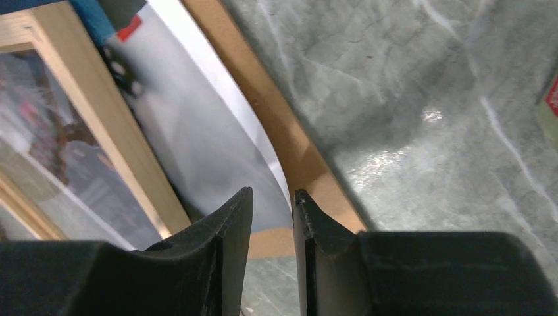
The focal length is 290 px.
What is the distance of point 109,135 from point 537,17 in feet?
0.67

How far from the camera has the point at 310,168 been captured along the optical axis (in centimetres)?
15.5

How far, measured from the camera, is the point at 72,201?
336 millimetres

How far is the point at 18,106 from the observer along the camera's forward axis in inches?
9.55

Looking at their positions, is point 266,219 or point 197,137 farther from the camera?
point 266,219

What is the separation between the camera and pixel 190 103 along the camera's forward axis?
6.37 inches

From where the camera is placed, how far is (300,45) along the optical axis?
0.12 metres

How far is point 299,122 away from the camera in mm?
142

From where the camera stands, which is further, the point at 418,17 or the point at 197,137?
the point at 197,137

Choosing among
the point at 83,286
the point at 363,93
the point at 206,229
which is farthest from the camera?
the point at 363,93

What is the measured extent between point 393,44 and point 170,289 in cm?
10.6

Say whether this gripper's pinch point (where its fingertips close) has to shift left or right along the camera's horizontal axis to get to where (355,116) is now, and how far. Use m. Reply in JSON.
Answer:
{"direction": "right", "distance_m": 0.038}

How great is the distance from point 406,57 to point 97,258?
4.42 inches

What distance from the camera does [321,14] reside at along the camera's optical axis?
0.361 ft

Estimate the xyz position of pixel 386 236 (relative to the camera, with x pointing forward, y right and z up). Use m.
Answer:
(0.034, 0.012, -0.009)

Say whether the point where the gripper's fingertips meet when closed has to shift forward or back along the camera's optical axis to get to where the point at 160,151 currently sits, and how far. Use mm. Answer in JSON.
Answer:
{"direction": "forward", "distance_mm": 51}

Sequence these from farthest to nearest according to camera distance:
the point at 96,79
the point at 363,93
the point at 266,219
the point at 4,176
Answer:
the point at 4,176
the point at 266,219
the point at 96,79
the point at 363,93

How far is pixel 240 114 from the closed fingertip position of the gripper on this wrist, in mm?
45

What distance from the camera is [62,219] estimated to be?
40.0cm

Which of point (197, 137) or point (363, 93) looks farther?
point (197, 137)

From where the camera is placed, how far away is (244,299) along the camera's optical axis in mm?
307

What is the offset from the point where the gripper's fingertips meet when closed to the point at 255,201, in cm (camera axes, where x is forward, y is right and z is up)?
(4.3, -1.3, -1.2)

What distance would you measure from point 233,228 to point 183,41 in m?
0.10

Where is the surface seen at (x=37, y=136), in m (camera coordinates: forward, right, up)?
(0.263, -0.230, 0.019)

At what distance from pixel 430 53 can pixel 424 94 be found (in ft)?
0.05

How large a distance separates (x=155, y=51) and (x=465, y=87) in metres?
0.14

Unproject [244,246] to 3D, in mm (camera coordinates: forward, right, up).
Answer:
(121, -17, -38)
